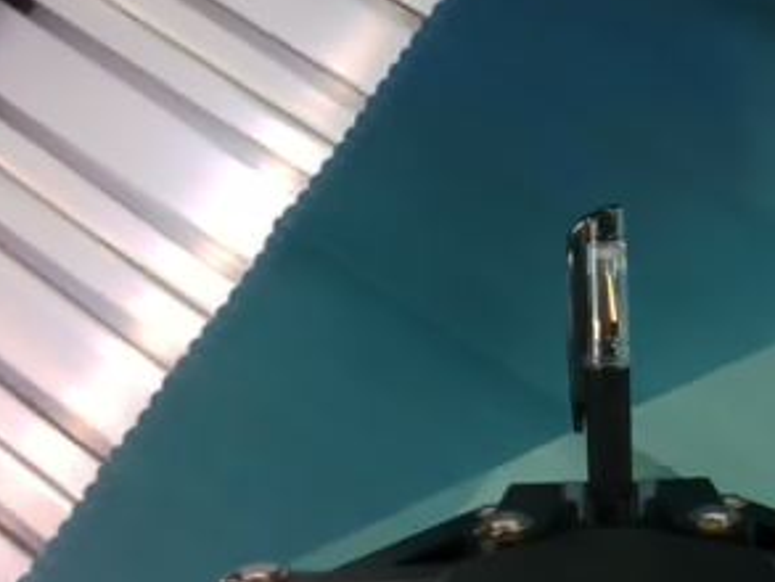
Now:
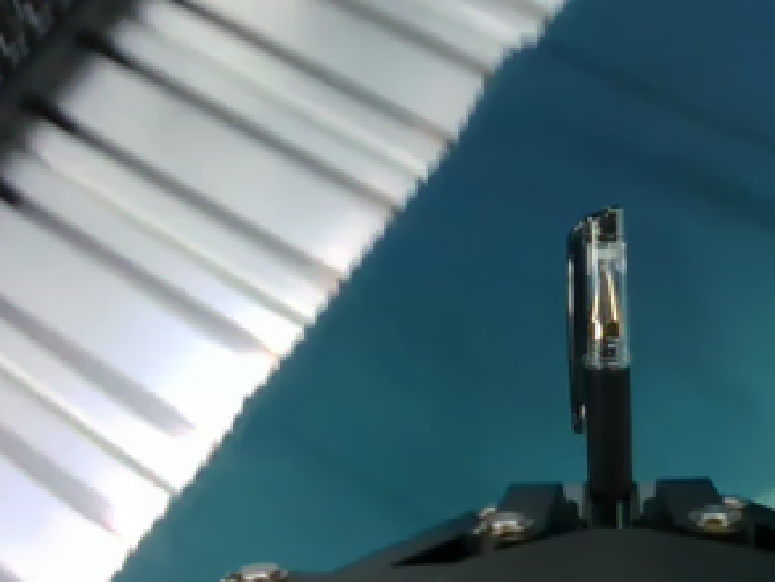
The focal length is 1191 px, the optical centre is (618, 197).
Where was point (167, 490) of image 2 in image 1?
[203, 316]
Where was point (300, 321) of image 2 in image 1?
[328, 142]
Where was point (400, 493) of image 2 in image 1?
[436, 320]
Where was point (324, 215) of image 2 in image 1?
[346, 25]
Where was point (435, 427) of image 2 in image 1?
[468, 254]
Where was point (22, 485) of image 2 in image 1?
[59, 304]
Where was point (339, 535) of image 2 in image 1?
[377, 361]
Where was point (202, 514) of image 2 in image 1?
[239, 337]
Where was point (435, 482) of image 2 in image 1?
[470, 310]
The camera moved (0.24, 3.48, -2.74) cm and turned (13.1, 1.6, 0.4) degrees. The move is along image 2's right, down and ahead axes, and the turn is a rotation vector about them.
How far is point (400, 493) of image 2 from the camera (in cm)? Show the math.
In image 1: (436, 320)
Lens distortion: small
Without the rotation = (436, 320) rotated by (-13.1, -1.6, -0.4) degrees = (393, 610)
Parallax in y = 610 − 493 = 117 px
Pixels from centre = 610 − 197 = 413 px
Depth = (focal length × move down − pixels from centre × move ahead) / parallax = (1191 × 3.48 − 413 × (-2.74)) / 117 = (4144.68 − (-1131.62)) / 117 = 5276.3 / 117 = 45.1 cm
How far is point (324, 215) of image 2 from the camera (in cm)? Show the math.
In image 1: (346, 25)
Lens distortion: small
Without the rotation = (346, 25) rotated by (-13.1, -1.6, -0.4) degrees = (312, 301)
Parallax in y = 301 − 215 = 86 px
Pixels from centre = 301 − 197 = 104 px
Depth = (focal length × move down − pixels from centre × move ahead) / parallax = (1191 × 3.48 − 104 × (-2.74)) / 86 = (4144.68 − (-284.96)) / 86 = 4429.64 / 86 = 51.5 cm
